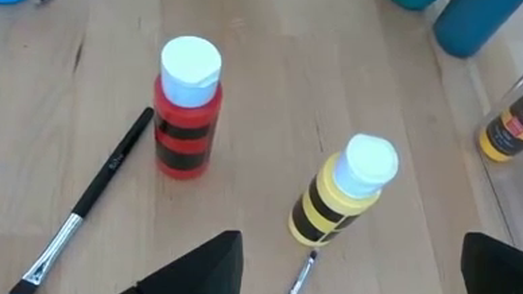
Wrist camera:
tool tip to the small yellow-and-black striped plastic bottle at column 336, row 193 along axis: 4.3 inches.
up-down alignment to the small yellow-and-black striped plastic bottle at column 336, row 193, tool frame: Down 1.2 inches.
